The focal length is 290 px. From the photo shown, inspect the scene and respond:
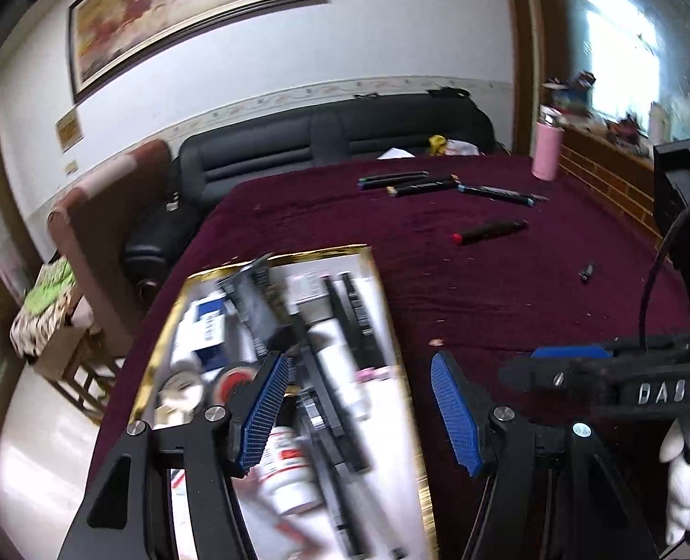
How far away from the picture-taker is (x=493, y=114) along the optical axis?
5.041 ft

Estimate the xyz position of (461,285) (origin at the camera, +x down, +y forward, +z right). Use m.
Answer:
(0.006, 0.312, 0.134)

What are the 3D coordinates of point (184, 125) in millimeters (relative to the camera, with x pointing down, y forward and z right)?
(-983, 1429, -1037)

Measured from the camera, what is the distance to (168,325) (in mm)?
267

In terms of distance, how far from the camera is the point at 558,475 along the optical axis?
0.050 meters

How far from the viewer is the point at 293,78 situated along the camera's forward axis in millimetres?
1370

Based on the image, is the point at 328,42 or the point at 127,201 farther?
the point at 328,42

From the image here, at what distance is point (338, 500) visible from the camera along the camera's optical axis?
0.147m

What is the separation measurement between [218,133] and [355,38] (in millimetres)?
977

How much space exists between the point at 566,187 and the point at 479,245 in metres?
0.402

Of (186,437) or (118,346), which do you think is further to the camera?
(118,346)

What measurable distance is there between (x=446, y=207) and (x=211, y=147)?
1425mm

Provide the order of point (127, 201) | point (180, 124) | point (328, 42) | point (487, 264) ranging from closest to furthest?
1. point (487, 264)
2. point (127, 201)
3. point (328, 42)
4. point (180, 124)

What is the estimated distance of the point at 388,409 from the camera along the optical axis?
8.15 inches

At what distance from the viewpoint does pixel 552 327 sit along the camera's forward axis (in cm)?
24.2

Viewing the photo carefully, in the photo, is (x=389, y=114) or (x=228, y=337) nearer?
(x=228, y=337)

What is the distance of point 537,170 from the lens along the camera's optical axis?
1.827 feet

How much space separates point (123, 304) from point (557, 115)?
1719 millimetres

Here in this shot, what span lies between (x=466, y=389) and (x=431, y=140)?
158.3cm

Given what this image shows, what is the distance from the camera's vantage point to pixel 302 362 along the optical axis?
0.226 m

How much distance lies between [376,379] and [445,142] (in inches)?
56.69

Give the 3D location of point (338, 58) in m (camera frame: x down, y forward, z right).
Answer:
(-1.300, 1.312, -0.052)

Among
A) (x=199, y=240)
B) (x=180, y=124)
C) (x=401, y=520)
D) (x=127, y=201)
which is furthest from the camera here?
(x=180, y=124)
